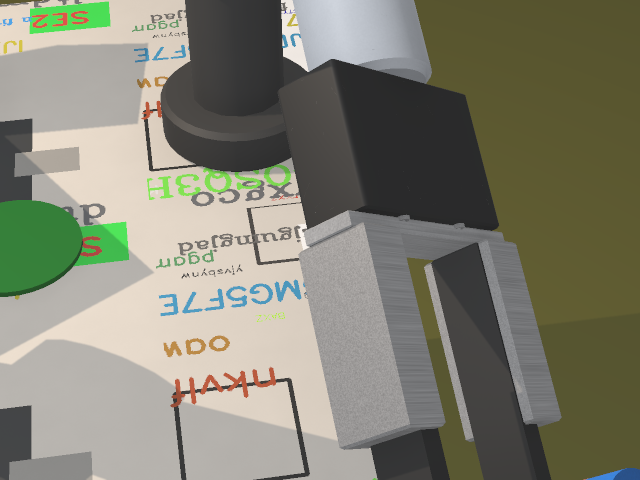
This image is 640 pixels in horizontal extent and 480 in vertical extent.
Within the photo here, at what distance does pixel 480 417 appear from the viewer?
503mm

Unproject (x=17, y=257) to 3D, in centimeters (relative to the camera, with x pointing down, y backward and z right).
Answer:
(1.2, -89.1, -20.3)

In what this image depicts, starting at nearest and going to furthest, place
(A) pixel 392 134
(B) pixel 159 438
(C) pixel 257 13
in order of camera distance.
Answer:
(A) pixel 392 134 < (B) pixel 159 438 < (C) pixel 257 13

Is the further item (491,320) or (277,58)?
(277,58)

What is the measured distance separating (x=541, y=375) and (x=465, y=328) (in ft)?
0.111

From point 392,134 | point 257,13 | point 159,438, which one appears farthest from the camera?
point 257,13

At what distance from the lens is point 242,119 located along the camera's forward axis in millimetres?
953

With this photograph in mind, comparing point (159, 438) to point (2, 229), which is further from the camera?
point (2, 229)

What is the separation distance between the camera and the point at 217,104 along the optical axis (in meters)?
0.952

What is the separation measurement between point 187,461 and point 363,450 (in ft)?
0.334

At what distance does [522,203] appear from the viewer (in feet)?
6.242

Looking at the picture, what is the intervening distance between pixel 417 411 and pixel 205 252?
1.558 feet

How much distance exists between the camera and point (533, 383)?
0.497 metres

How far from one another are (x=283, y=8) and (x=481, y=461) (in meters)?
0.694

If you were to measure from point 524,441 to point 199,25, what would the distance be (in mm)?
504

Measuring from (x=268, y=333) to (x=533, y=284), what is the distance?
0.989 m

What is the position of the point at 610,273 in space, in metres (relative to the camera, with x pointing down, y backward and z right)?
(0.045, -1.791, 0.392)

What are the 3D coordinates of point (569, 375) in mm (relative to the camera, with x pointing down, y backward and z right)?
(169, -1653, 311)

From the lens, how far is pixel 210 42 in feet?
3.012

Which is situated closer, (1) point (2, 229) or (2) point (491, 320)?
(2) point (491, 320)

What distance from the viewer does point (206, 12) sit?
903mm

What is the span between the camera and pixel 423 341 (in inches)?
17.92

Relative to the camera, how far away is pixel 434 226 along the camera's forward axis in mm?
494
